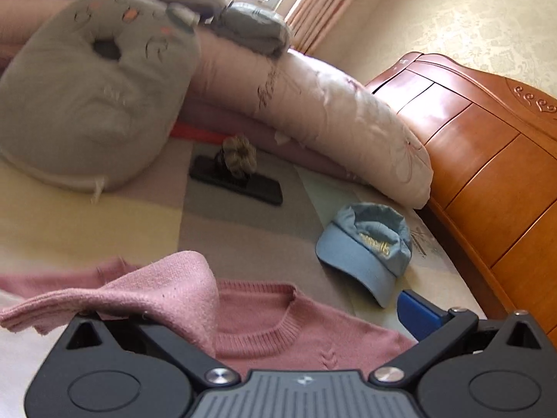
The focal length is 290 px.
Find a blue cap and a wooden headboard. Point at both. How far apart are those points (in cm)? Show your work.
Blue cap: pixel (366, 241), depth ~ 46.5 cm
Wooden headboard: pixel (520, 208), depth ~ 64.2 cm
Difference across the image ~ 51.0 cm
Depth difference = 64.2 - 46.5 = 17.7 cm
Distance = sqrt(difference across the image**2 + depth difference**2) = sqrt(51.0**2 + 17.7**2) = 54.0 cm
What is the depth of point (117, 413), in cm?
4.0
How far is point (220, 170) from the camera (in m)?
0.444
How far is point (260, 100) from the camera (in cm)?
49.6
